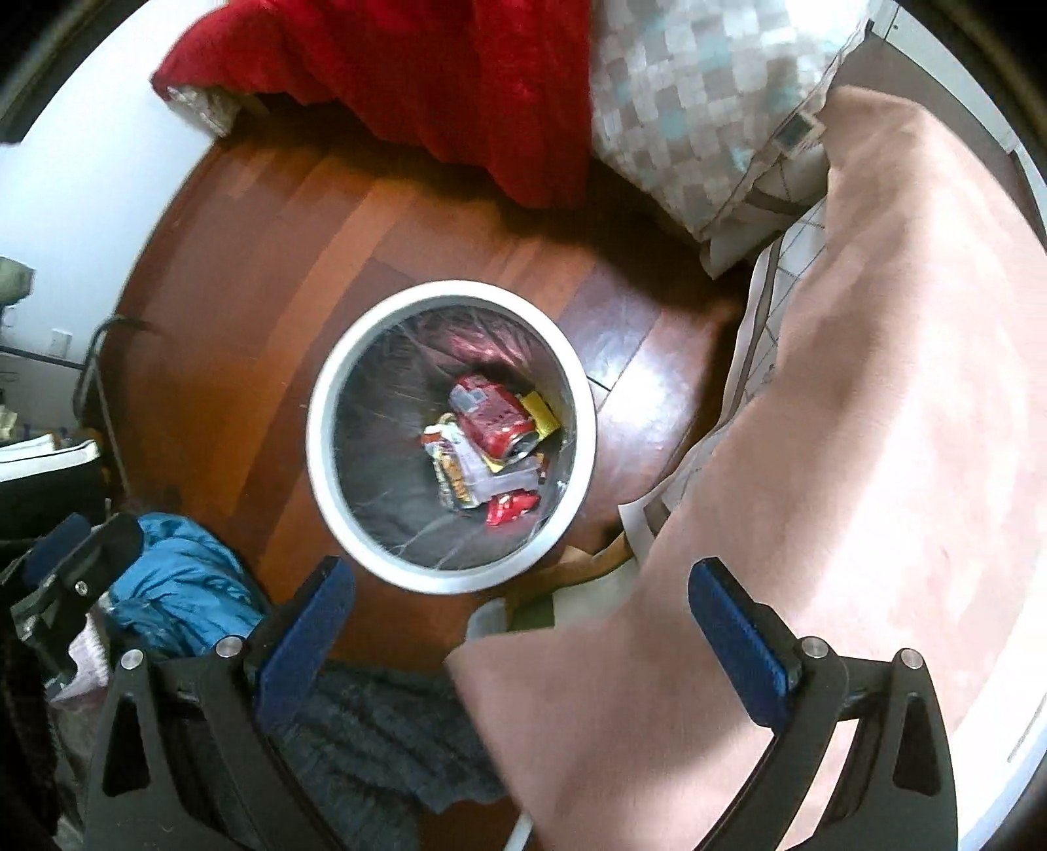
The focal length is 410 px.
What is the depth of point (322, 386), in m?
0.328
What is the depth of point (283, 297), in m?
0.671
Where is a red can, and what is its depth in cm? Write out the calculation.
Position in the image: (492, 417)
Edge pixels: (456, 381), (527, 453)
Apparent size = sqrt((527 - 456)**2 + (453 - 381)**2) = 101 px
True size ~ 11.6 cm
Depth = focal length * true size / apparent size = 410 * 11.6 / 101 = 47.1 cm
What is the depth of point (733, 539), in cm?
16.1
